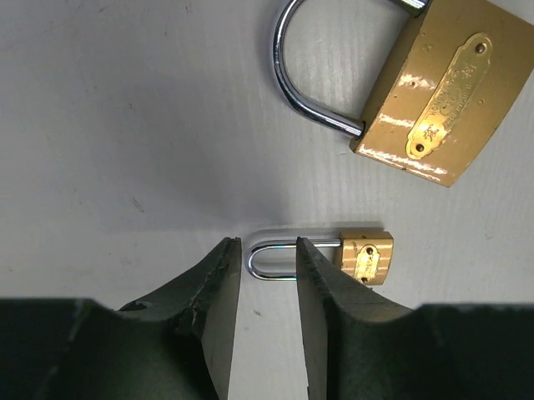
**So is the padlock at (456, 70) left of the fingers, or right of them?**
Easy: right.

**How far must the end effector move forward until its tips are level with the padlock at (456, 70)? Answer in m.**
0.034 m from the fingertips.

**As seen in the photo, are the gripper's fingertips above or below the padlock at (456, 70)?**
In the photo, the gripper's fingertips are below the padlock at (456, 70).

